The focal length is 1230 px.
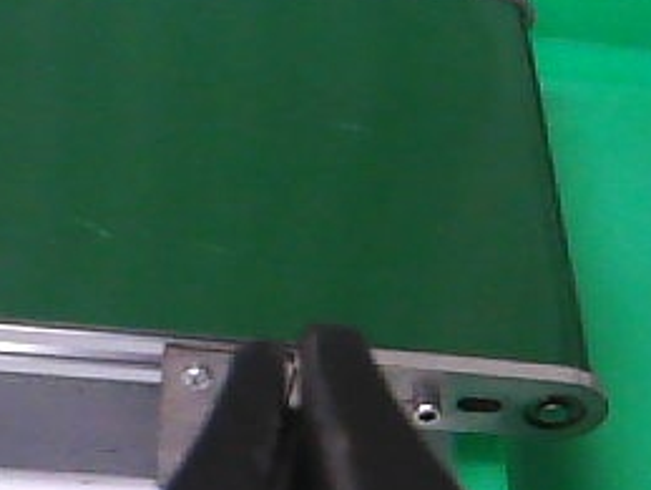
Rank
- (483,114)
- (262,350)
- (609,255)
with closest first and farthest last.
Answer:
1. (262,350)
2. (483,114)
3. (609,255)

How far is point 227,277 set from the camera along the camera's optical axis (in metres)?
0.32

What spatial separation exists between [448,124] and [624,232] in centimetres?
10.2

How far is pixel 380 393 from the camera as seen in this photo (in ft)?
0.33

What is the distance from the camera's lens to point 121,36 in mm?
374

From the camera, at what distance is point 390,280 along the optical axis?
1.088 ft

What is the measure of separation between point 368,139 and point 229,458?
0.908 feet

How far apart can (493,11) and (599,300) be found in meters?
0.10

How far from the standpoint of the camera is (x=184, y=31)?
37.9 cm

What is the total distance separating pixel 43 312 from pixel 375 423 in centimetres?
22.6

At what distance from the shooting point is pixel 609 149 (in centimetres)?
46.7

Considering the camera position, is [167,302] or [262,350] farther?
[167,302]

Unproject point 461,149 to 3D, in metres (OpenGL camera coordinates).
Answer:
(0.040, 0.028, -0.365)

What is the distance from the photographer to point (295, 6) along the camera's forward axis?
1.292 feet

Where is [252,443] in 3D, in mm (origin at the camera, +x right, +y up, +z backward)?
(-5, -14, -92)

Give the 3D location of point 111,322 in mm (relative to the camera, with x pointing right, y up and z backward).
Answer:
(-53, -19, -311)

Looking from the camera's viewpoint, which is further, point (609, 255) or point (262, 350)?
point (609, 255)

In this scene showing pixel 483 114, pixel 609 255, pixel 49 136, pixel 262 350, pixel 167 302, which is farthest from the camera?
pixel 609 255

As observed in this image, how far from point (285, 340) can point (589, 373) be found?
0.08 meters

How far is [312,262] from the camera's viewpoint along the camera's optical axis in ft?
1.09

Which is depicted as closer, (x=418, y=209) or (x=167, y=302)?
(x=167, y=302)

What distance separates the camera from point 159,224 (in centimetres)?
33.2

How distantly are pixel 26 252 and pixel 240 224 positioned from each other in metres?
0.06
